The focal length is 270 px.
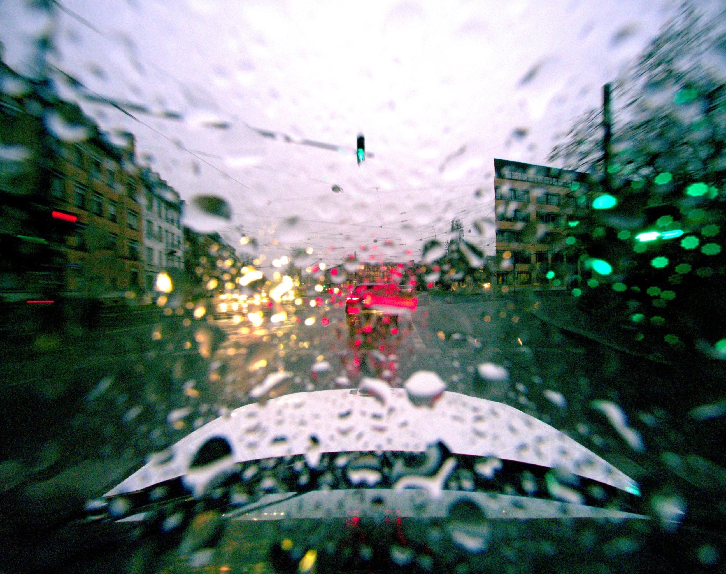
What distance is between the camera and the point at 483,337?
25.1ft

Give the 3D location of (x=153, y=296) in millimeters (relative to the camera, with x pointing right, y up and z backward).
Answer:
(-28896, -1481, -36571)

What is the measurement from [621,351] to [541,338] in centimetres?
162

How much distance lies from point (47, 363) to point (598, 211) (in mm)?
16012

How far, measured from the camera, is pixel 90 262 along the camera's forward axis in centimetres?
2428

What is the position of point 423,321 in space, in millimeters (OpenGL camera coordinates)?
(2171, -1392, -10727)

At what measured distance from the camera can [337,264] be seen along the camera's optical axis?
52175 millimetres

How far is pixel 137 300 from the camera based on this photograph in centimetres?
2609

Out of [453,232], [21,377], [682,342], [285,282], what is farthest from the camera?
[453,232]

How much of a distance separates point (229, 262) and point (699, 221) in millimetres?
50661

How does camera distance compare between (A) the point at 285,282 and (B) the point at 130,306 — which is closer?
(B) the point at 130,306

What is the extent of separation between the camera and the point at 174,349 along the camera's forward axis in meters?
6.53

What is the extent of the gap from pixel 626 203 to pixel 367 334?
10.2 m

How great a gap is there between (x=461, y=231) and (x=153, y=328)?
53.5 m

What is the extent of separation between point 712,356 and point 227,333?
11901 mm

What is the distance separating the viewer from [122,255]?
2918 centimetres

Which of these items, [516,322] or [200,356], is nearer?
[200,356]

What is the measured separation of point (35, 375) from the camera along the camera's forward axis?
4564mm

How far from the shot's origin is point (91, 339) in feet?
25.2

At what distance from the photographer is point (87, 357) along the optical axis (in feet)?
18.9

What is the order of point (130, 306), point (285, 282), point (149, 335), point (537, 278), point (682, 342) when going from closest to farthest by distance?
point (682, 342)
point (149, 335)
point (130, 306)
point (285, 282)
point (537, 278)

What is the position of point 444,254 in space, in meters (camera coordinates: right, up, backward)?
(11.95, 4.85, -42.78)

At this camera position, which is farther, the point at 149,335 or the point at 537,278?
the point at 537,278
